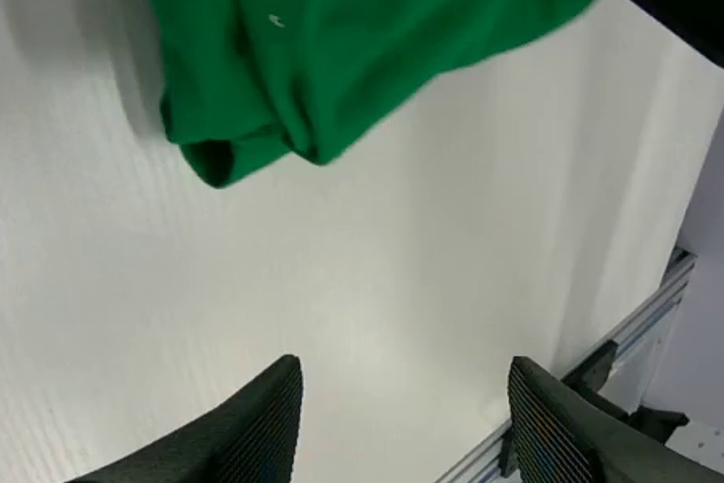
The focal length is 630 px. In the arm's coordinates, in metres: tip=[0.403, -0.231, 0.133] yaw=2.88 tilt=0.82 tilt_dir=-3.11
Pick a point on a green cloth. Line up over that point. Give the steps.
Green cloth: at (307, 13)
Going straight down, the gripper lands at: (145, 185)
Error right in the picture ~ 0.031 m
Error up in the picture ~ 0.061 m
Picture right, in the arm's axes = (cos(yaw), sin(yaw)) = (cos(2.88), sin(2.88)) = (-0.966, 0.259)
Picture up, in the arm's axes = (-sin(yaw), cos(yaw)) = (-0.259, -0.966)
Move = error right * picture right + error up * picture up = 0.031 * (-0.966, 0.259) + 0.061 * (-0.259, -0.966) = (-0.046, -0.051) m
Goal = tip + move = (0.403, -0.231) + (-0.046, -0.051) = (0.357, -0.282) m
Length of the move = sqrt((-0.046)**2 + (-0.051)**2) = 0.069 m
Lined up already (within 0.02 m)? 0.069 >= 0.02, so no
